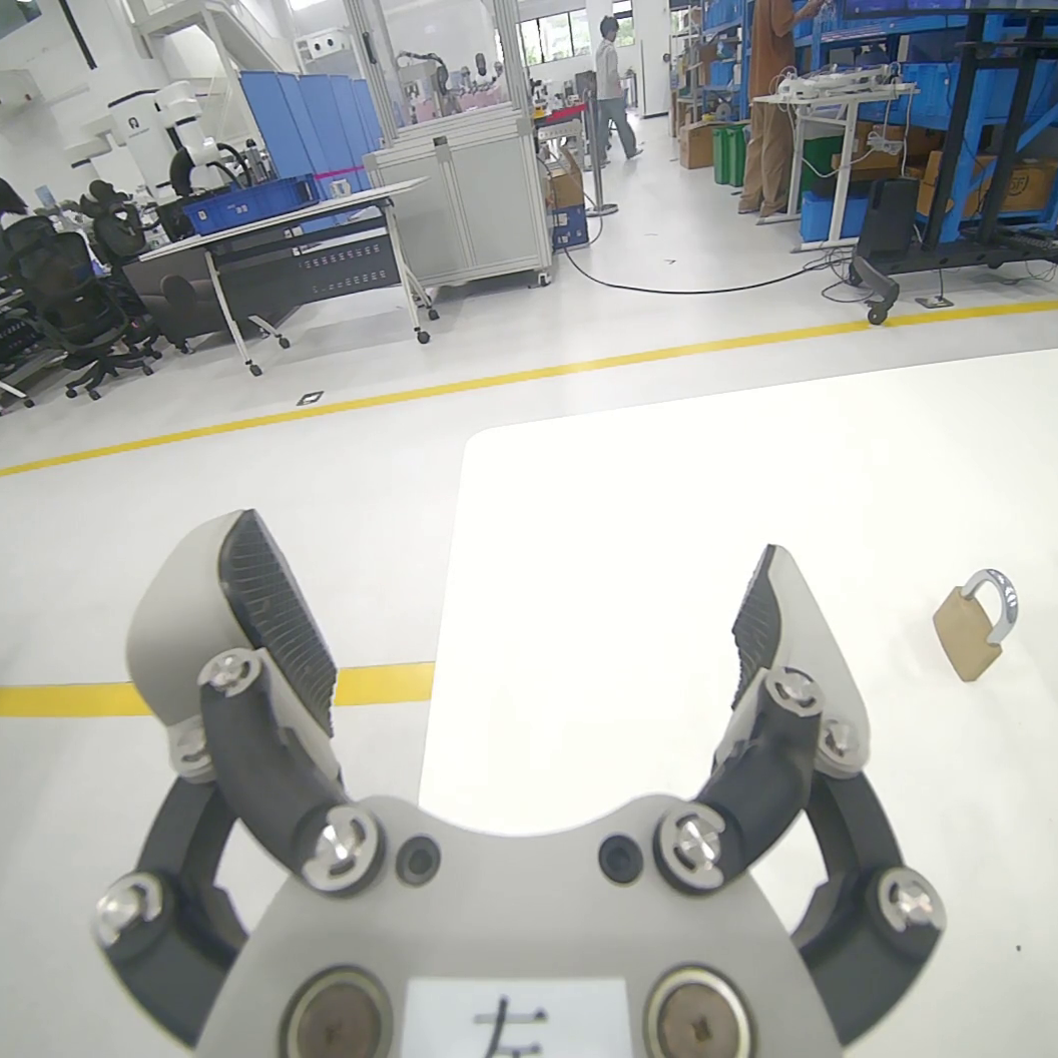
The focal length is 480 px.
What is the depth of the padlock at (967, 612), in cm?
25.4
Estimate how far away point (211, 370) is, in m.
3.035
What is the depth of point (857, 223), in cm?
262.5
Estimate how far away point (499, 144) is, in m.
2.581
